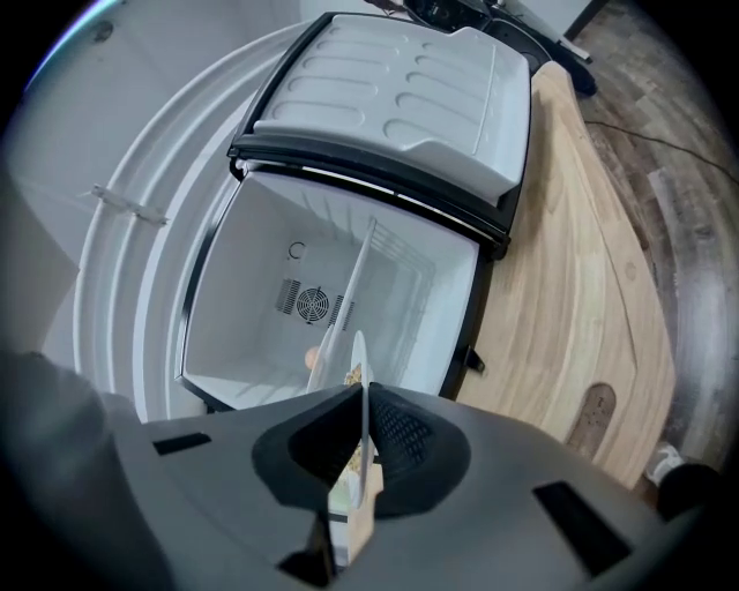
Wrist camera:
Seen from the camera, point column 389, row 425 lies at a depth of 7.8 cm.
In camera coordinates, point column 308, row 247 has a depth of 44.2 cm.
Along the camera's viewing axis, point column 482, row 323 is 26.6 cm out.
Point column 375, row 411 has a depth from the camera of 9.1 cm.
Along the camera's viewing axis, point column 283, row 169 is 23.6 cm out.
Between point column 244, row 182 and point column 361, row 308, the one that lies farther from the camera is point column 361, row 308.
